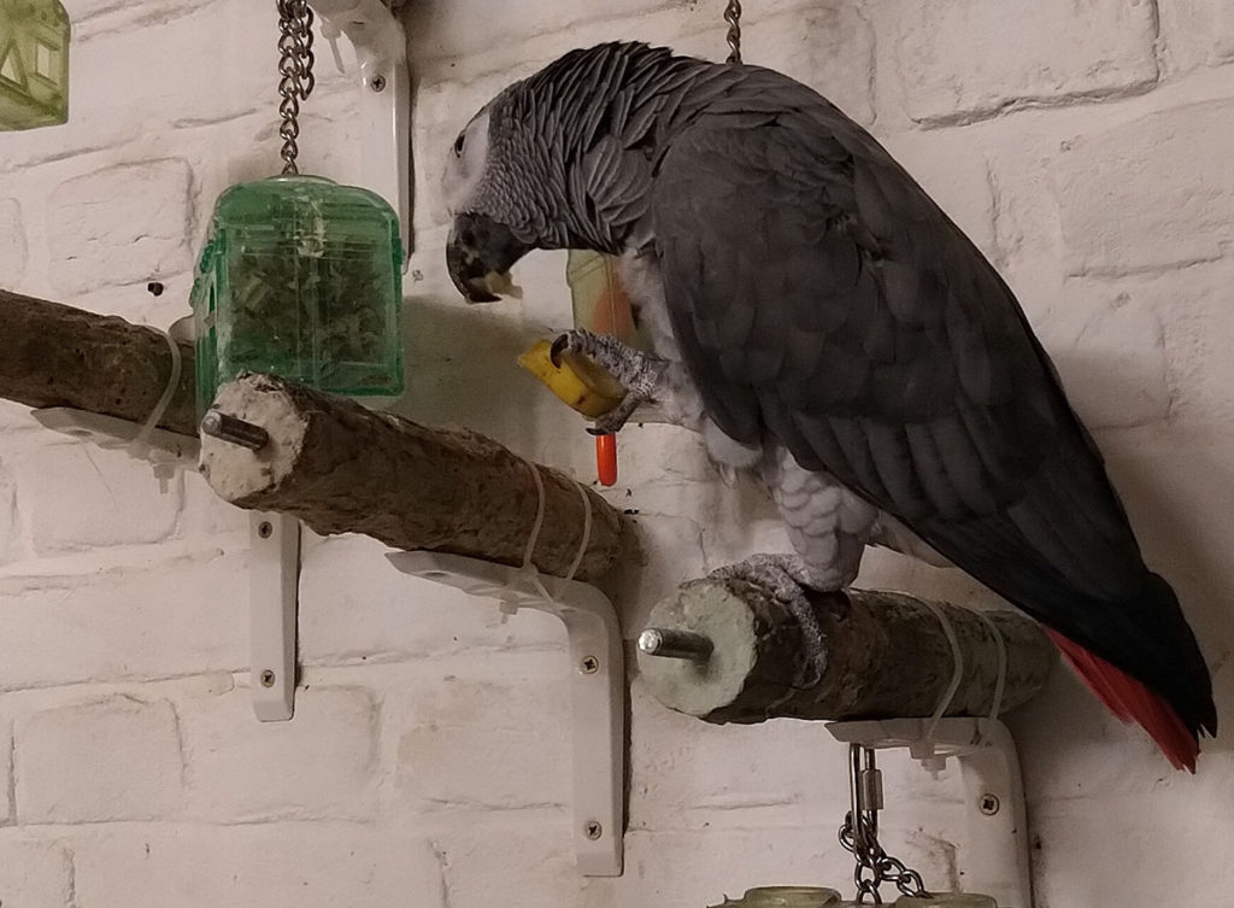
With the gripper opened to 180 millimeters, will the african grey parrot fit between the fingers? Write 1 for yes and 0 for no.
1
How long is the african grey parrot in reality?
Roughly 306 millimeters.
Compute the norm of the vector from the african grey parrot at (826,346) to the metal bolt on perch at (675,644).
I'd say 116 millimeters.
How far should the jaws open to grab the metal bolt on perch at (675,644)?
8 millimeters, roughly.
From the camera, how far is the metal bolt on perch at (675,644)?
Looks like 634 millimeters.
